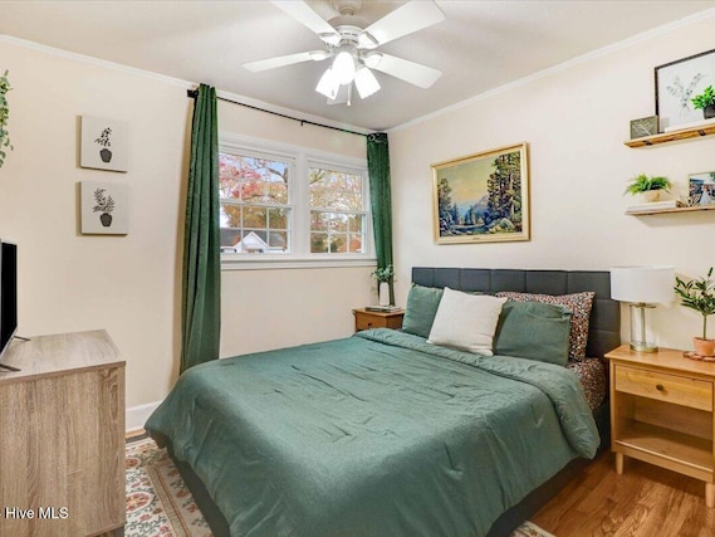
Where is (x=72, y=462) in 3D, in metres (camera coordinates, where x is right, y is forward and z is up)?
(-1.09, 1.47, -0.74)

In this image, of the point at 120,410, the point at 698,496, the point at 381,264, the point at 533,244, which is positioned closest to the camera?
the point at 120,410

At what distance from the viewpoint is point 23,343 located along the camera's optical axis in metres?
1.86

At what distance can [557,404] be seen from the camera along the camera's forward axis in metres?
1.95

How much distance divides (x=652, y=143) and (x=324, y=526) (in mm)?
2800

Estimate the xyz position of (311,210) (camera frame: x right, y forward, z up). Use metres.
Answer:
(-0.47, 3.91, 0.59)

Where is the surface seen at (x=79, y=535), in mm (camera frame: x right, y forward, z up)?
(-1073, 1489, -1028)

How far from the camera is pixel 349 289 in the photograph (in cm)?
414

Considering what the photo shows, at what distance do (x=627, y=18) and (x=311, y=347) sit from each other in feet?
9.43

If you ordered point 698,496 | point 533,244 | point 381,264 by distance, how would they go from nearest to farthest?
point 698,496
point 533,244
point 381,264

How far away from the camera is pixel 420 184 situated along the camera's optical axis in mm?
3993

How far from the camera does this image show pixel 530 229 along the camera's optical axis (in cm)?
312

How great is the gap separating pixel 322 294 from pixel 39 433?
2666mm

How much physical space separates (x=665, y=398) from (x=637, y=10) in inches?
85.7

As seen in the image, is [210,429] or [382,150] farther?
[382,150]

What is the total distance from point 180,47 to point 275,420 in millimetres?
2454

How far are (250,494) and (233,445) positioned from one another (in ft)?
0.88

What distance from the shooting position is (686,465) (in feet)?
6.66

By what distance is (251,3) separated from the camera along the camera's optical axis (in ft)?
6.90

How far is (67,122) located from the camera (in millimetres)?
2659

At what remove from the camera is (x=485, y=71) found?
295 centimetres

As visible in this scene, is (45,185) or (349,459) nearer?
(349,459)

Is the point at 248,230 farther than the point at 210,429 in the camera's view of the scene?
Yes
